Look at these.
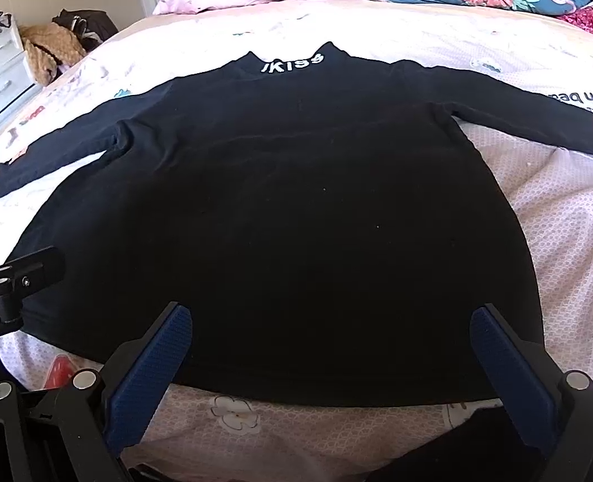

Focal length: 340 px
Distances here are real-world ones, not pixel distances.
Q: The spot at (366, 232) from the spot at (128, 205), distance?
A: Approximately 0.21 metres.
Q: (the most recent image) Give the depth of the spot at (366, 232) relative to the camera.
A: Approximately 0.22 metres.
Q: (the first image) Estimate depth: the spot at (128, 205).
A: Approximately 0.29 metres.
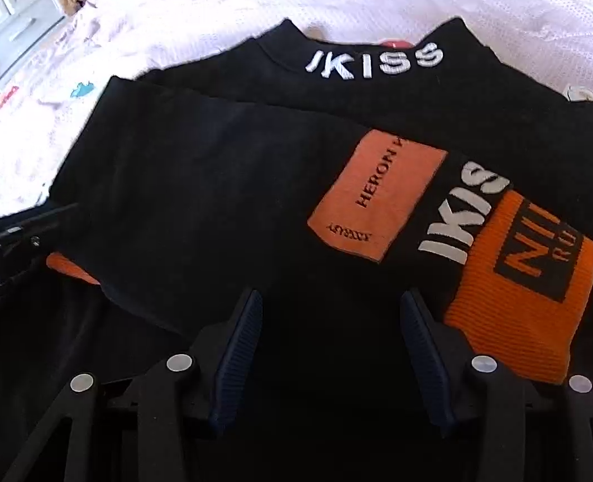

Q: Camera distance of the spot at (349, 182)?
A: Approximately 0.16 metres.
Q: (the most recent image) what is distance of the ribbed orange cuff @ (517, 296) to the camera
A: Approximately 0.11 metres.
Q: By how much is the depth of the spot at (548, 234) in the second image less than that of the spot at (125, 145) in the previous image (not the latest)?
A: 0.26 metres.
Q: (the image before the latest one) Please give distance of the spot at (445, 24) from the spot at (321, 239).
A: Approximately 0.62 metres.
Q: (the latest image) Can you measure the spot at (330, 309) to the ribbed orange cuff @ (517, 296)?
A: Approximately 0.07 metres.
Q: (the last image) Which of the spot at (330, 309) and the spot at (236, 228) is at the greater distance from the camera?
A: The spot at (236, 228).
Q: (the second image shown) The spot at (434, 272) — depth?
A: Approximately 0.12 metres.
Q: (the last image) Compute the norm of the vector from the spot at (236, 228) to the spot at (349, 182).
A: Approximately 0.06 metres.
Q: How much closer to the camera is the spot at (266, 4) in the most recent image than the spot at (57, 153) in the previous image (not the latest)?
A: 0.10 metres.
